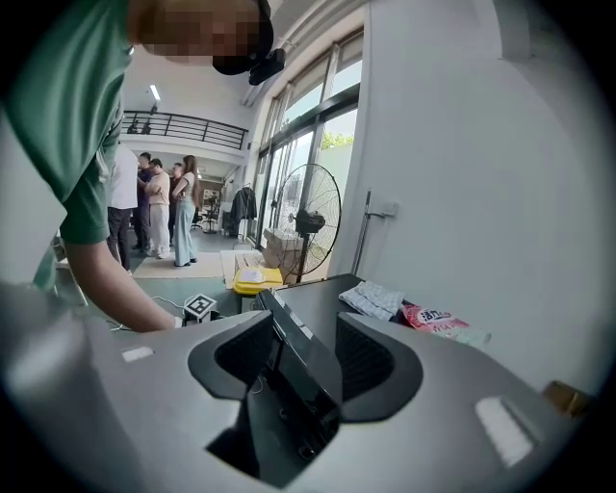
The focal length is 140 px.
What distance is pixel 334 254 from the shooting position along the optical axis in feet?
3.596

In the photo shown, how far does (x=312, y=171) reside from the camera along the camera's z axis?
1790mm

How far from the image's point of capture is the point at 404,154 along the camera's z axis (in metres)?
0.683

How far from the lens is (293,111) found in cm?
232.4

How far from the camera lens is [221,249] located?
2.872 metres

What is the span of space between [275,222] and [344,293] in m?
2.186

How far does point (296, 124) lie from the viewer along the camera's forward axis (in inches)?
79.93

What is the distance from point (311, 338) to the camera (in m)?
0.286

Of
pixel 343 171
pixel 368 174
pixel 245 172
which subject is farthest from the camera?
pixel 245 172

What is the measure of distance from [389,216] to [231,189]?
4984mm

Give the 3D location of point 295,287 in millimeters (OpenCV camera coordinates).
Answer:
(-33, 163, 499)

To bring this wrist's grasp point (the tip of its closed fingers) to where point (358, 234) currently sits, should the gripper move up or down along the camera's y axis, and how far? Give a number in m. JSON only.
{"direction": "up", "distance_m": 0.098}

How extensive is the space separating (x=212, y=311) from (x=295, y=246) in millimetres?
1166

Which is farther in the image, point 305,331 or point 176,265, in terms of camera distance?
point 176,265

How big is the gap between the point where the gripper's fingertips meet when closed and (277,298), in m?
0.337

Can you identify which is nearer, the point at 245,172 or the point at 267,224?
the point at 267,224

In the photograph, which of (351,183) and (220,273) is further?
(220,273)

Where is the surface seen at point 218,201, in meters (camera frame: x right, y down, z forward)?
(-3.044, -1.372, 4.581)

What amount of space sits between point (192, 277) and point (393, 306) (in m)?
2.244

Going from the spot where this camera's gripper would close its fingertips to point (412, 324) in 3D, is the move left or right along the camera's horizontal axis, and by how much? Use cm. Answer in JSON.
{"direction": "right", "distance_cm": 30.8}

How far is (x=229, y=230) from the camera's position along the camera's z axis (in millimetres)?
3884

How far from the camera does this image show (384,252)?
0.809m

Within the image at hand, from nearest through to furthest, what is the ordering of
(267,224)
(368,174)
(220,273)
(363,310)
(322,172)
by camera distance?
(363,310)
(368,174)
(322,172)
(220,273)
(267,224)

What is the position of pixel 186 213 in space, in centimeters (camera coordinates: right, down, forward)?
(-167.7, -39.1, 171.2)

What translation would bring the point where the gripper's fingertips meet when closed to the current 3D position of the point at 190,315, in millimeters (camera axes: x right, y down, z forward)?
(-266, 123, 165)

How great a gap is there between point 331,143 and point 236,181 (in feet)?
12.305

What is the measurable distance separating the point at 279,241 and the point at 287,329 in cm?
114.9
